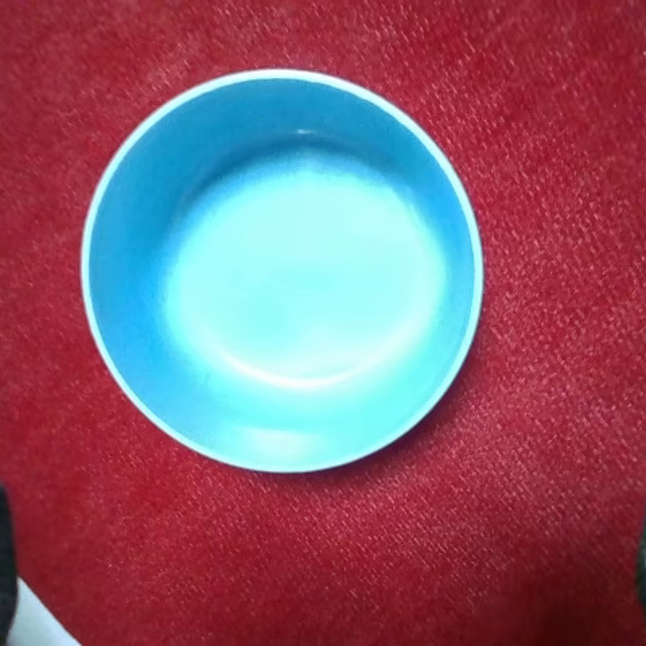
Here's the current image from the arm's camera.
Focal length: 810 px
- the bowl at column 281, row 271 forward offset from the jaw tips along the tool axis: 17 cm.
